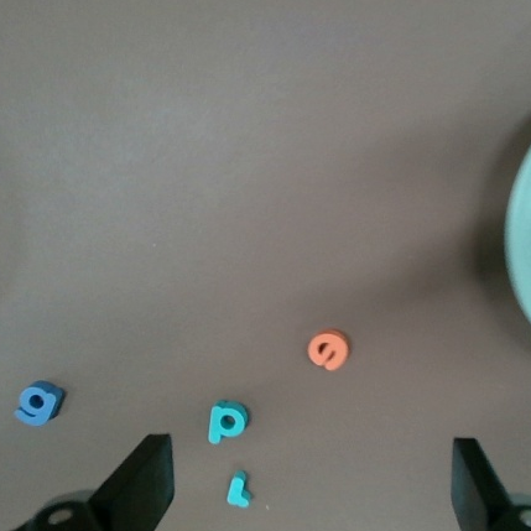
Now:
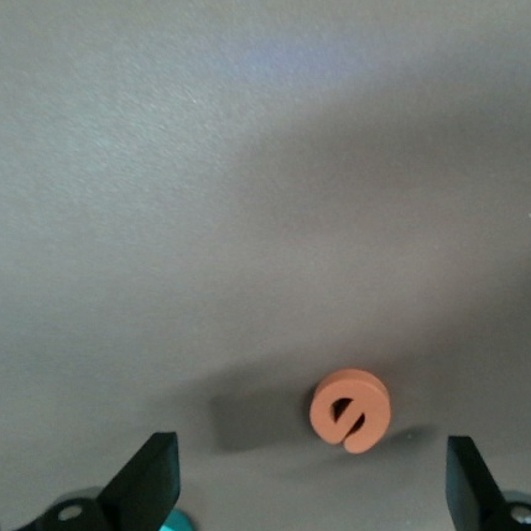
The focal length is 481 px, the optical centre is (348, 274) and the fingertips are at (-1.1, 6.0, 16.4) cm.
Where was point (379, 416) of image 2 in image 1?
[341, 351]
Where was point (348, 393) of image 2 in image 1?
[326, 340]
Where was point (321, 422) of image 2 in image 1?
[313, 355]
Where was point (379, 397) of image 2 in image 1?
[341, 342]
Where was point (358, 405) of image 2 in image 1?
[331, 346]
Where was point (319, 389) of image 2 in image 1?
[312, 338]
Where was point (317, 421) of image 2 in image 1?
[311, 354]
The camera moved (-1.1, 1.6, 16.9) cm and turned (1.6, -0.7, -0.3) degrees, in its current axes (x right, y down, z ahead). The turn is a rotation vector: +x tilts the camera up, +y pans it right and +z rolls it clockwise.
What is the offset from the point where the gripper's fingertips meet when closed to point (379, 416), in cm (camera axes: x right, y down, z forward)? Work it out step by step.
In image 1: (341, 351)
Lens distortion: small
Without the rotation = (341, 351) rotated by (-1.6, 0.7, 0.3) degrees = (346, 365)
Shift in y = 365 - 416 = -51 px
Pixels from centre = 365 - 274 = 91 px
Depth = (focal length * move down - pixels from centre * move ahead) / shift = (481 * 1.6 - 91 * 16.9) / (-51) = (769.6 - 1537.9) / (-51) = -768.3 / (-51) = 15.1 cm
Right of the camera = (x - centre x) * depth / focal length = (379 - 348) * 15.1 / 481 = 1.0 cm
Down from the camera = (y - centre y) * depth / focal length = (416 - 274) * 15.1 / 481 = 4.5 cm
From the fingertips = (right, down, depth) - fingertips = (1.0, 4.5, 15.1) - (-1.1, 6.0, 16.4) = (2.1, -1.5, -1.3) cm
Would the fingertips close on that exact spot? maybe
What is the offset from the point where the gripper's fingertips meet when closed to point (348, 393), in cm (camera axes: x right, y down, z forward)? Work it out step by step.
In image 1: (326, 340)
Lens distortion: small
Without the rotation = (326, 340) rotated by (-1.6, 0.7, 0.3) degrees = (331, 354)
Shift in y = 354 - 393 = -39 px
Pixels from centre = 354 - 274 = 80 px
Depth = (focal length * move down - pixels from centre * move ahead) / shift = (481 * 1.6 - 80 * 16.9) / (-39) = (769.6 - 1352) / (-39) = -582.4 / (-39) = 14.9 cm
Right of the camera = (x - centre x) * depth / focal length = (348 - 348) * 14.9 / 481 = 0.0 cm
Down from the camera = (y - centre y) * depth / focal length = (393 - 274) * 14.9 / 481 = 3.7 cm
From the fingertips = (right, down, depth) - fingertips = (0.0, 3.7, 14.9) - (-1.1, 6.0, 16.4) = (1.1, -2.3, -1.5) cm
Would the fingertips close on that exact spot? no
